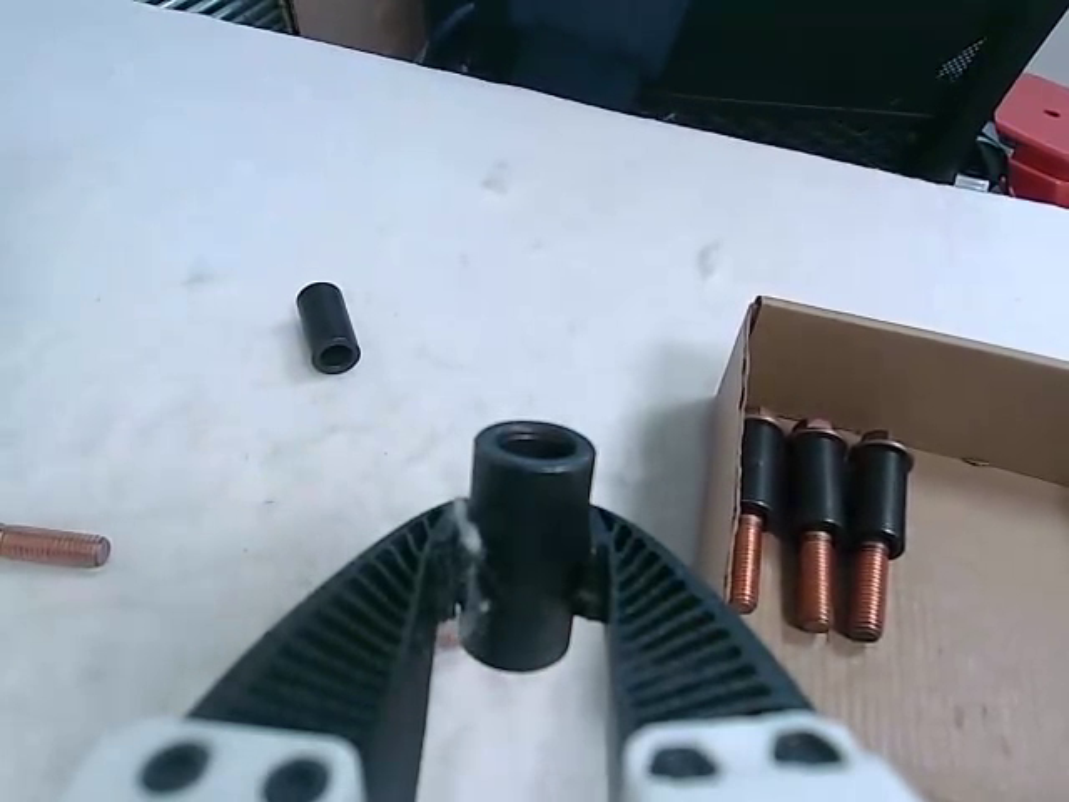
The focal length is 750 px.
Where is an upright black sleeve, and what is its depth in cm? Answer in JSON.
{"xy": [533, 485], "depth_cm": 11.9}
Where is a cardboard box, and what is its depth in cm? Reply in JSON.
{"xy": [962, 654], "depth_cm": 22.7}
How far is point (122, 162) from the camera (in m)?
0.35
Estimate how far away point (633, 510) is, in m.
0.25
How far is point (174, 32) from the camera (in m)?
0.44
